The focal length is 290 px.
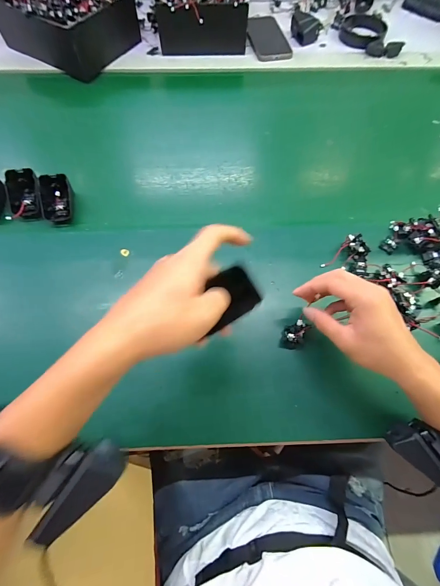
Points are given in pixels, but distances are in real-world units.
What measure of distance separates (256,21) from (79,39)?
39.6 cm

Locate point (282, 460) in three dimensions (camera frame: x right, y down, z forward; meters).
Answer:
(0.094, 0.253, 0.430)

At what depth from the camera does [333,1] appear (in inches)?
27.58

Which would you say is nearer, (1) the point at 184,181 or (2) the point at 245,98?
(1) the point at 184,181

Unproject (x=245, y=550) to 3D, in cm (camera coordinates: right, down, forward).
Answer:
(3.2, 31.3, 34.8)

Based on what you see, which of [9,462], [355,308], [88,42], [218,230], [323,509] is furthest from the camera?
[88,42]

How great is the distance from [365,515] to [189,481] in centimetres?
26.2

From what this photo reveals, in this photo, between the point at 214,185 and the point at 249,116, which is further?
the point at 249,116

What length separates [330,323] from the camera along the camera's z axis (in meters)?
0.31

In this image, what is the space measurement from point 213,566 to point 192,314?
35.1 cm

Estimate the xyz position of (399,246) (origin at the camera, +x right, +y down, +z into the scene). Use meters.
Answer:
(0.265, -0.069, 0.423)

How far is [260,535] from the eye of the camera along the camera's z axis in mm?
360

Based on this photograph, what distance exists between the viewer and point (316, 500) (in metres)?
0.41

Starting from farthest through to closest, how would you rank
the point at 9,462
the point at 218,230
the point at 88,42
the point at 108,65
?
the point at 108,65, the point at 88,42, the point at 218,230, the point at 9,462

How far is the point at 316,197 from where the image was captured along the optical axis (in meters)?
1.40

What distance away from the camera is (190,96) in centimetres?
105.5

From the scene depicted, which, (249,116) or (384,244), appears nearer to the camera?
(384,244)

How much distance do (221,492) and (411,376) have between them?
1.023 feet

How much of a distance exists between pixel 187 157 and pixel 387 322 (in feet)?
3.87

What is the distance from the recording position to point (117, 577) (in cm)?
30.0

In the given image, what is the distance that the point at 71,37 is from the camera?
52.0 centimetres

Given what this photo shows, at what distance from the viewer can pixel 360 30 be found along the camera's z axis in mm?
626

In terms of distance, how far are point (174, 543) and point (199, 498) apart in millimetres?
65
